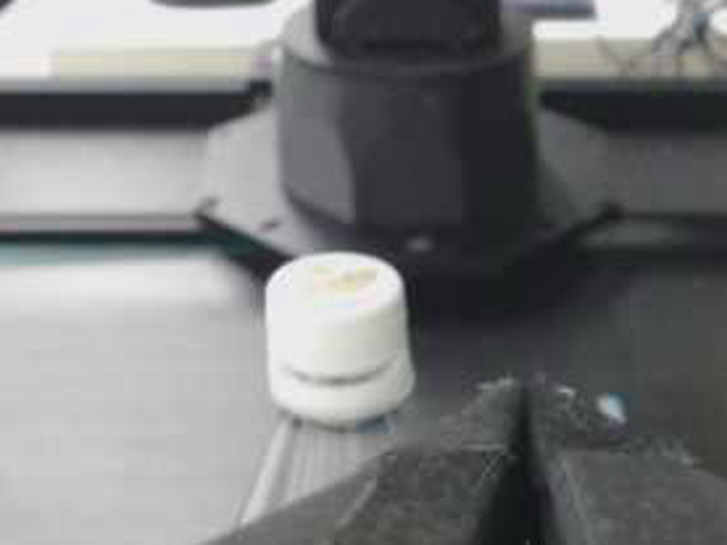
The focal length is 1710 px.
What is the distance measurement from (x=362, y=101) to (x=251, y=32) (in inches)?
16.77

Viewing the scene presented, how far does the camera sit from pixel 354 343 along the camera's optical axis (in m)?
0.392

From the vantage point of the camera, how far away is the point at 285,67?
2.677ft

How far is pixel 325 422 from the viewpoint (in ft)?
1.322

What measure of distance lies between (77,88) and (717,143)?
37.9 cm

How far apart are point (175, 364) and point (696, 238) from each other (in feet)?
0.913

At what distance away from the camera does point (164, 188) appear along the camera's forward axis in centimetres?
95.0

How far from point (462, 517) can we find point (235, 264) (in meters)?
0.753

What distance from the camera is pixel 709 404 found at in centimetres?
72.5

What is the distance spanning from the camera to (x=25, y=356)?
31.13 inches

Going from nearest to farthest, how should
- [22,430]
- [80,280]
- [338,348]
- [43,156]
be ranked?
1. [338,348]
2. [22,430]
3. [80,280]
4. [43,156]

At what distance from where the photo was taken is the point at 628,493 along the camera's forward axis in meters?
0.116

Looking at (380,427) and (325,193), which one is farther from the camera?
(325,193)

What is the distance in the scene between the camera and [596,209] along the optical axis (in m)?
0.844

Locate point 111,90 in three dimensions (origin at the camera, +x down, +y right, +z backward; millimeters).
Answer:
(-107, -148, -1038)

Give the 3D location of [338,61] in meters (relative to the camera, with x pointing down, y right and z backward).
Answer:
(-0.095, -0.011, -0.788)

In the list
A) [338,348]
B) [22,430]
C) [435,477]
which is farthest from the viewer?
[22,430]

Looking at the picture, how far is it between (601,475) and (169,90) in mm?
930

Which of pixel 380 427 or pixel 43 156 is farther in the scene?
pixel 43 156

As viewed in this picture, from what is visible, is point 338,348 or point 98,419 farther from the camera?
point 98,419

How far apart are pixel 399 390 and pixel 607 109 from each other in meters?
0.624

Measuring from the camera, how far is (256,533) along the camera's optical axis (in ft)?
0.363

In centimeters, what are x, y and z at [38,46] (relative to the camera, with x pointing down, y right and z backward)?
(-16.1, -23.1, -125.8)
